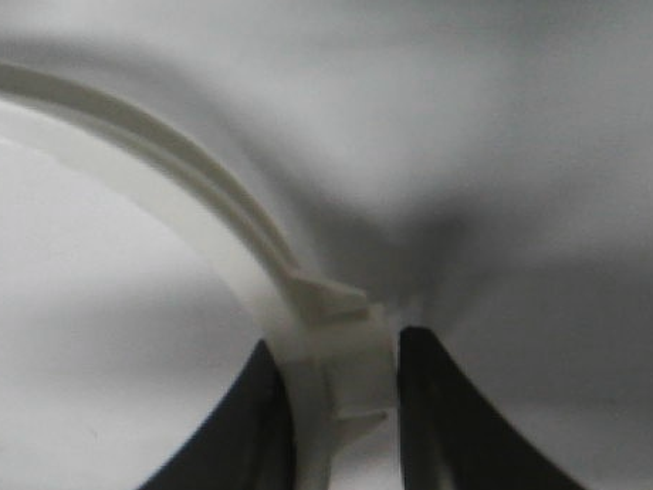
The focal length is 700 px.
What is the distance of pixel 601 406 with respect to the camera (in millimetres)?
137

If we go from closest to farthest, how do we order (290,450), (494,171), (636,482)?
(290,450) → (494,171) → (636,482)

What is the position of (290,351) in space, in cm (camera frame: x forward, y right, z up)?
(10.6, -0.5, -1.6)

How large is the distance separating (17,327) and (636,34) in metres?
0.125

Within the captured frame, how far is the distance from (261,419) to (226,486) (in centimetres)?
1.4

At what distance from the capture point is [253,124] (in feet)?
0.398

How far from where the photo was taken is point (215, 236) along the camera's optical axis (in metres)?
0.100

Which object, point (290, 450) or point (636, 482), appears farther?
point (636, 482)

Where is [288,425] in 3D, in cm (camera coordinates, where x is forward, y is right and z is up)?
(9.9, -0.5, -2.5)

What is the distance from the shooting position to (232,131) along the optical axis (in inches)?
4.80

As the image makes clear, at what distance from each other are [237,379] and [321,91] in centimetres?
5.1

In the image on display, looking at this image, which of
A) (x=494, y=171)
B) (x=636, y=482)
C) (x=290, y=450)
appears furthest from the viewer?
(x=636, y=482)

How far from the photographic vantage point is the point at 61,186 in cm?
12.7

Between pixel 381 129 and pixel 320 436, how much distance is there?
5.2 centimetres

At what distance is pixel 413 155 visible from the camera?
12.2cm

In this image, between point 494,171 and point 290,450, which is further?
point 494,171

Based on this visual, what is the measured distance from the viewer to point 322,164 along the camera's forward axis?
0.408ft

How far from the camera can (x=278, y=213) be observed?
0.127 m

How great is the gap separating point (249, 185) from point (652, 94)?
7.0cm

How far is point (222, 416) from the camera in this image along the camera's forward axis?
0.293 ft

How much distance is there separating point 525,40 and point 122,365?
9.7 cm

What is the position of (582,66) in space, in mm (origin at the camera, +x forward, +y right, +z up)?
(113, 42, 29)
